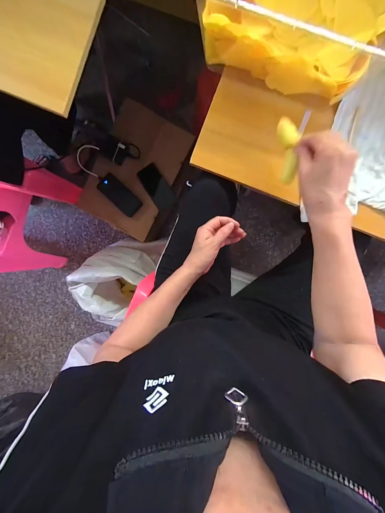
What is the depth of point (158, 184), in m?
0.747
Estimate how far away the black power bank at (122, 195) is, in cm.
73.7
